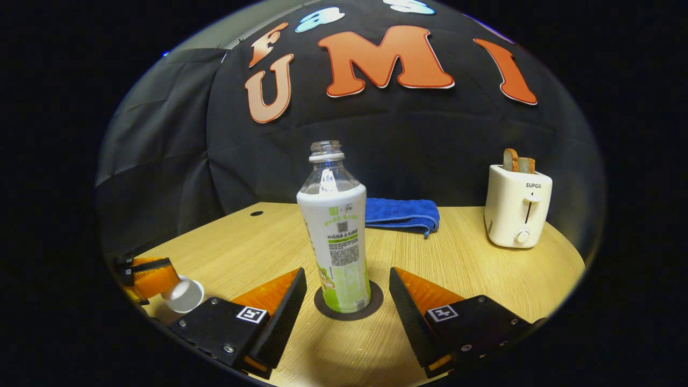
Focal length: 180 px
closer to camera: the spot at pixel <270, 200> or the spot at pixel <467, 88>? the spot at pixel <467, 88>
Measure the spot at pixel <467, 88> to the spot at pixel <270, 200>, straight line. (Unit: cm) 72.5 cm
